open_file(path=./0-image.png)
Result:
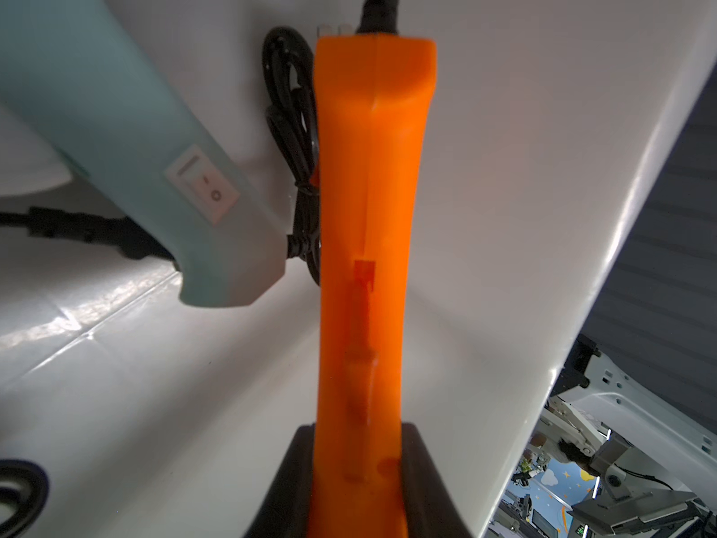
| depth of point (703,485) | 361 mm. |
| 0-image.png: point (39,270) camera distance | 87 mm. |
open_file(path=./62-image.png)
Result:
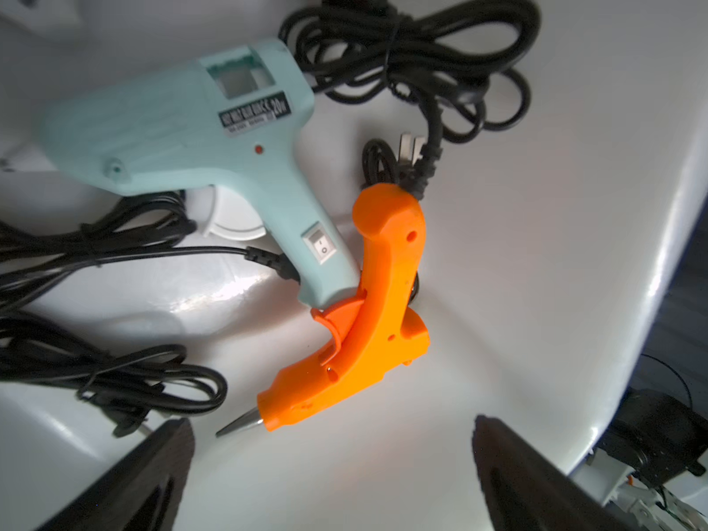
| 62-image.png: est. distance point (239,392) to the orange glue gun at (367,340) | 108 mm. |
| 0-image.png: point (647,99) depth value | 82 mm. |
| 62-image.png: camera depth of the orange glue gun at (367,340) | 147 mm. |
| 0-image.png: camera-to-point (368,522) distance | 63 mm. |
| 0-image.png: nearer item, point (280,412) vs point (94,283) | Point (94,283). |
